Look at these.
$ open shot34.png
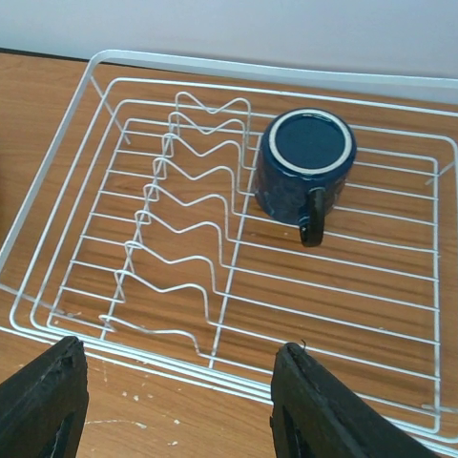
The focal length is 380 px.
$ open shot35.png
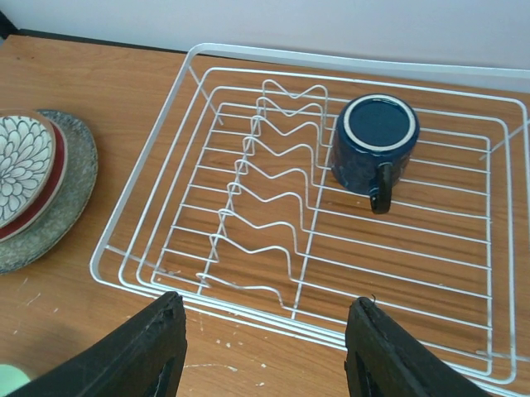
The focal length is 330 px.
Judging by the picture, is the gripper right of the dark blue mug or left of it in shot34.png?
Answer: left
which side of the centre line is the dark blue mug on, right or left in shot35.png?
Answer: right
